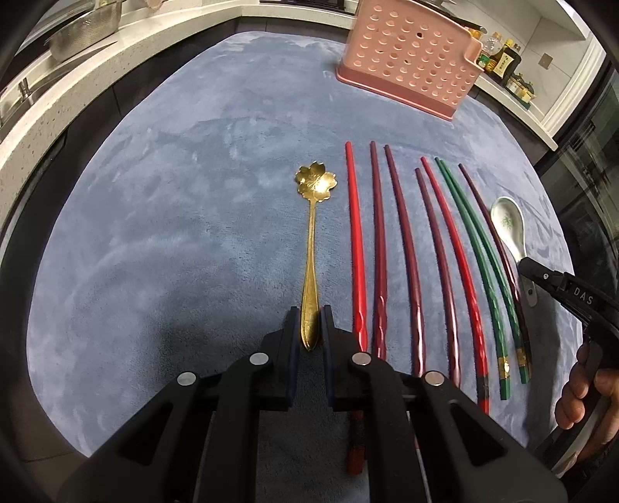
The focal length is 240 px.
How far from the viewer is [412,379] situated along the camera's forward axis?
0.229ft

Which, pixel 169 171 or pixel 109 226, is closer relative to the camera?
pixel 109 226

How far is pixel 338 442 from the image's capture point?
0.097m

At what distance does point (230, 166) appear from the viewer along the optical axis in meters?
0.159

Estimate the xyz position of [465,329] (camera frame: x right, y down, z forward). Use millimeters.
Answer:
(111, 56, 137)

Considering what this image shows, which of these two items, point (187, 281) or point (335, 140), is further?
point (335, 140)

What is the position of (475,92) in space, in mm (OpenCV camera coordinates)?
(560, -539, 522)

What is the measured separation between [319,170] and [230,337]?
0.121m

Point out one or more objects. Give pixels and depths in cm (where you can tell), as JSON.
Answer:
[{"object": "metal colander", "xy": [85, 27]}, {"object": "gold flower-bowl spoon", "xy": [311, 231], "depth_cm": 14.8}, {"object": "pink perforated utensil holder", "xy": [414, 58], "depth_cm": 19.7}, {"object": "blue cloth", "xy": [174, 231], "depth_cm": 13.1}]

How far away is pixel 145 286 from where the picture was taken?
4.48 inches

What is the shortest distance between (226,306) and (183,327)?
0.091ft

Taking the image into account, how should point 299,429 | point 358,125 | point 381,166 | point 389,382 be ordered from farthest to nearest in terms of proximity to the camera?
point 358,125 > point 381,166 > point 299,429 > point 389,382

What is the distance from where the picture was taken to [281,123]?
0.190m

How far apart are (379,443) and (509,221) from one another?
25.5 cm

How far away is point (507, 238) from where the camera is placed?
186mm

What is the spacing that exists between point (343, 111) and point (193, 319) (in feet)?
0.758

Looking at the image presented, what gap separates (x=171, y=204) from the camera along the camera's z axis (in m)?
0.138

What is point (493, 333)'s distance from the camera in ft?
0.459
